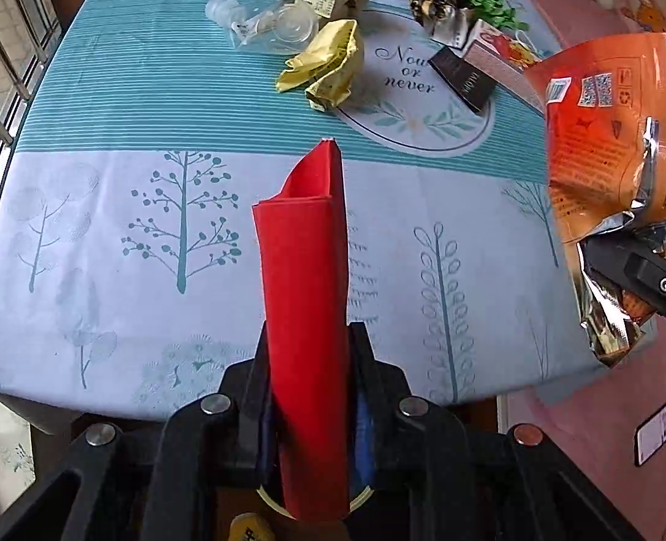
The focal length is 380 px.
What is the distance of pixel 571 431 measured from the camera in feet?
1.550

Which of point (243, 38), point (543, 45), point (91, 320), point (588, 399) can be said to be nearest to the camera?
point (91, 320)

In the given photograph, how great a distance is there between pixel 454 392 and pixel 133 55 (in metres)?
0.391

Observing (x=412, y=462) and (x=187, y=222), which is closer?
(x=412, y=462)

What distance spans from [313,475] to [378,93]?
30.9cm

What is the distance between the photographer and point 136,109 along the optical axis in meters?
0.255

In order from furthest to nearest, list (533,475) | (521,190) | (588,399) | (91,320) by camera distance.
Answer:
(588,399) → (521,190) → (91,320) → (533,475)

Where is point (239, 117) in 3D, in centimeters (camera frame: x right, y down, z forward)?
(-7.3, -11.9, 27.3)

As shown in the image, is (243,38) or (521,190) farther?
(521,190)

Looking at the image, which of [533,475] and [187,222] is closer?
[533,475]

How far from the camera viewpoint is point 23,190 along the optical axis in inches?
8.52

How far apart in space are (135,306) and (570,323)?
353 millimetres

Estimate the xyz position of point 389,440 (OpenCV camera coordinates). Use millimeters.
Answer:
(13, 37, 75)

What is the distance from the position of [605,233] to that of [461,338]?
0.513ft

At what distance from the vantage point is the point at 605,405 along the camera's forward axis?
1.471ft

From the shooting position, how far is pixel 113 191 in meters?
0.235

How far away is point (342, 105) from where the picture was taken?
297mm

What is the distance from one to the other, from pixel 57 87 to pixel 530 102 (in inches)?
19.11

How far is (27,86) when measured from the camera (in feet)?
1.762

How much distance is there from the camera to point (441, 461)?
66 millimetres

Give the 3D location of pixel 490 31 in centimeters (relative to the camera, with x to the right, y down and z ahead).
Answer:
(17.8, -25.4, 32.4)

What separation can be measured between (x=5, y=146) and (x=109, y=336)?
64.8 cm

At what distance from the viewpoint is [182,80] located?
271mm
